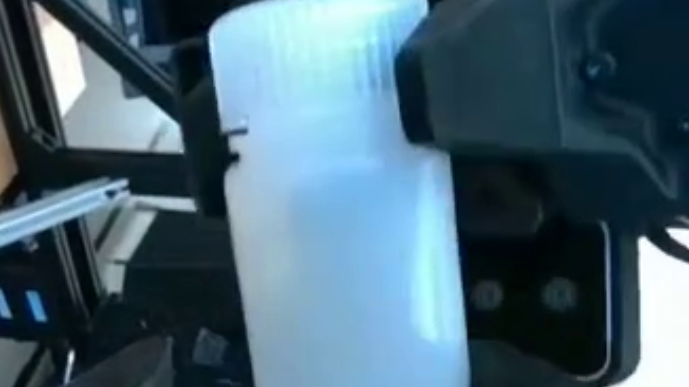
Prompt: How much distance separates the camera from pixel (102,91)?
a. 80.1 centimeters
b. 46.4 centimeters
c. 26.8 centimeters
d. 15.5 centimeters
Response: a. 80.1 centimeters

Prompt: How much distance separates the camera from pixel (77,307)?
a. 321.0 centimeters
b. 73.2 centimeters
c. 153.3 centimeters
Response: b. 73.2 centimeters

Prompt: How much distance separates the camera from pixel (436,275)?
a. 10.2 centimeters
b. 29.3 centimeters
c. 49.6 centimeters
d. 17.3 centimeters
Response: a. 10.2 centimeters

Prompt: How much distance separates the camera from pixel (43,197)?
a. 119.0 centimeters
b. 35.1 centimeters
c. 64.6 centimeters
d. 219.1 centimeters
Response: c. 64.6 centimeters

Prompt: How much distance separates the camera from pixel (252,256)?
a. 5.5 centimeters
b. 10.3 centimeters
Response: b. 10.3 centimeters

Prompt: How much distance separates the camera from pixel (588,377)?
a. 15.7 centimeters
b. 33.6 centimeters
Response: a. 15.7 centimeters

